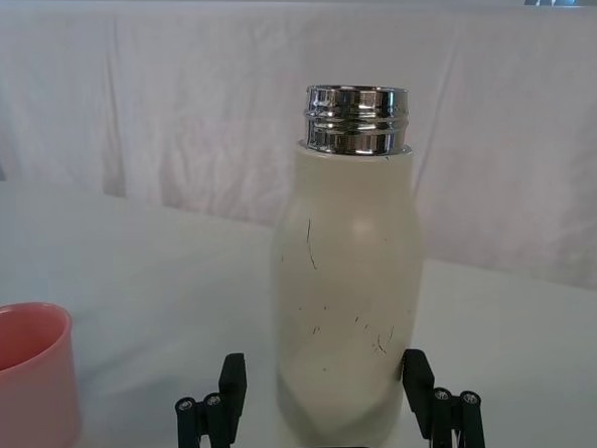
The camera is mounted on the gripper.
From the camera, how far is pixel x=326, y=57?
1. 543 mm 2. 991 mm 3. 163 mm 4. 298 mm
1. 543 mm
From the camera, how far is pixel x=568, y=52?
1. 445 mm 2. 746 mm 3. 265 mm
1. 445 mm
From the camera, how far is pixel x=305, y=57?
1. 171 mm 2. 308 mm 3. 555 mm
3. 555 mm
